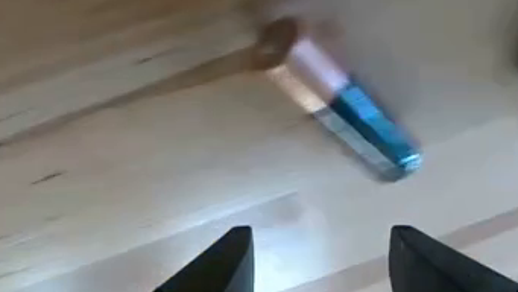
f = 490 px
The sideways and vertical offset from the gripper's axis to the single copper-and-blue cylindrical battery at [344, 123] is 0.3 centimetres right and 2.4 centimetres up.
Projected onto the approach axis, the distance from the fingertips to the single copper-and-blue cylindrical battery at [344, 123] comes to 1.3 centimetres.
